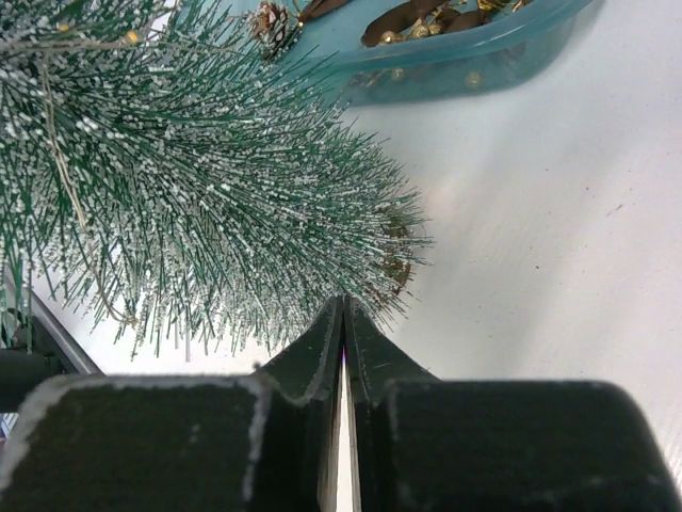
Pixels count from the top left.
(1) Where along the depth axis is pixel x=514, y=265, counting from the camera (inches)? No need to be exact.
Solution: Somewhere near 10 inches.
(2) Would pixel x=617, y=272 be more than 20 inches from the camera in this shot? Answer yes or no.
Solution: No
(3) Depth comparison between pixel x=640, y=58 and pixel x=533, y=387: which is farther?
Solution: Pixel x=640, y=58 is deeper.
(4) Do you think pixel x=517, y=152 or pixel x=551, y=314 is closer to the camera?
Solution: The nearer one is pixel x=551, y=314.
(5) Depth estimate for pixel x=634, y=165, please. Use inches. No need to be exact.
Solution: It's about 10 inches away.
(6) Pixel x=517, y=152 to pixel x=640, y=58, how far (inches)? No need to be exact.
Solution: Just about 4 inches.
